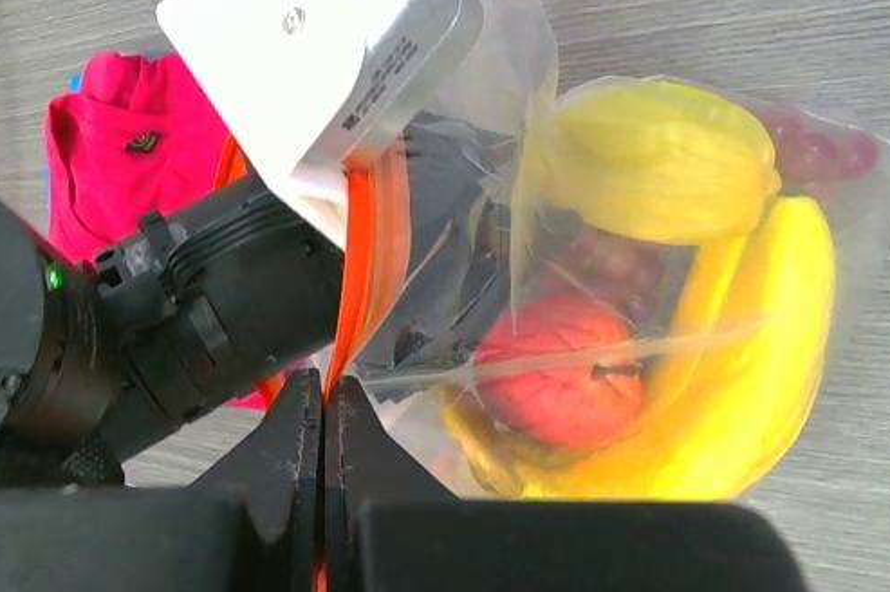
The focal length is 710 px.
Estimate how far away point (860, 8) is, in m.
0.293
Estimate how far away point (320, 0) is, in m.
0.122
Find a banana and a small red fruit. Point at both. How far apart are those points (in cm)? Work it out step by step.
Banana: pixel (712, 437), depth ≈ 30.3 cm
Small red fruit: pixel (567, 407), depth ≈ 30.5 cm
Offset in the image plane ≈ 6.4 cm
Depth offset = 30.5 - 30.3 = 0.2 cm
Straight-line distance = √(offset in the image plane² + depth offset²) = √(6.4² + 0.2²) = 6.4 cm
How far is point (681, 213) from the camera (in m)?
0.309
